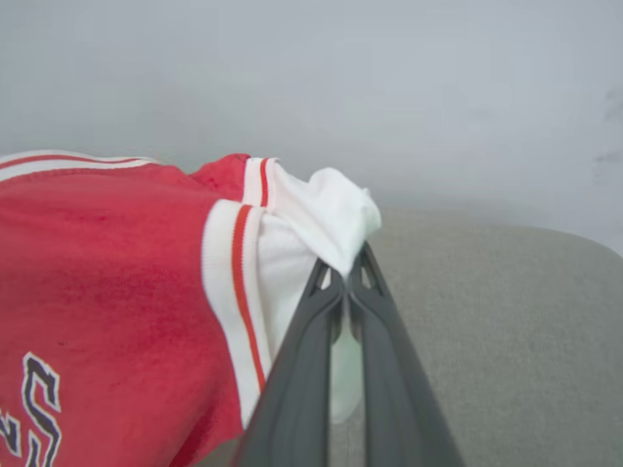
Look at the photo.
the spot at (453, 158) vs the spot at (605, 341) farther: The spot at (453, 158).
measured depth of the spot at (622, 319): 282 mm.
the spot at (485, 125) observed depth: 419 mm.
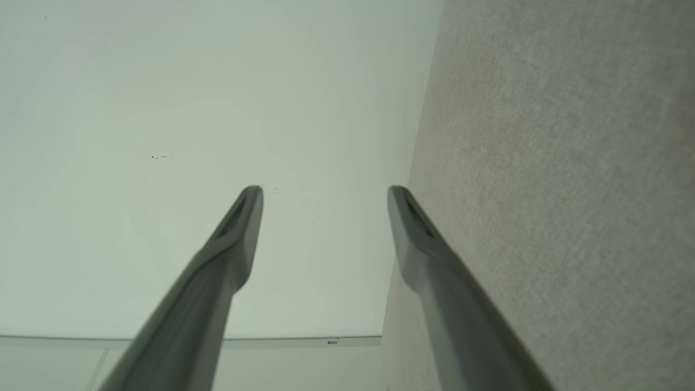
the spot at (450, 163) vs the spot at (354, 312) farther: The spot at (354, 312).
measured depth of the spot at (17, 33): 476 mm.
the spot at (274, 158) observed depth: 677 mm.
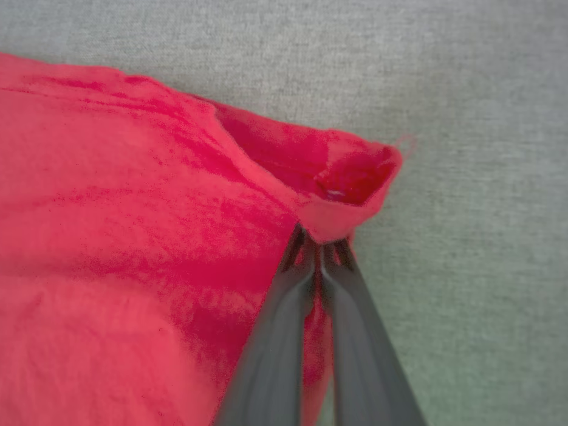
measured depth of the spot at (501, 244): 110 mm.
the spot at (191, 234) observed depth: 134 mm.
